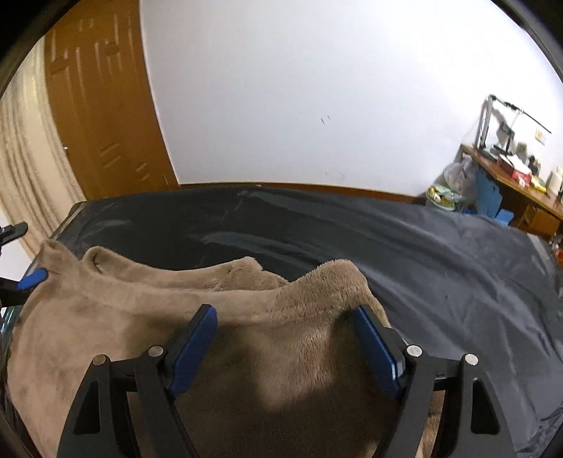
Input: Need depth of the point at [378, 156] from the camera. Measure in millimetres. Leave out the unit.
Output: 1158
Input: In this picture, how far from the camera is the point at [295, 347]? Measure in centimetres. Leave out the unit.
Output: 11.2
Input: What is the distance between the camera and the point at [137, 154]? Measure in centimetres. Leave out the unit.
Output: 122.1
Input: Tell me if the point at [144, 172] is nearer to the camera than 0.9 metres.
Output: No
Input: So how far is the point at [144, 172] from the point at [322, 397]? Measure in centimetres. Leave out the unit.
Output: 177.6
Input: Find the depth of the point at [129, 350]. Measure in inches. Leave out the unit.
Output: 4.7
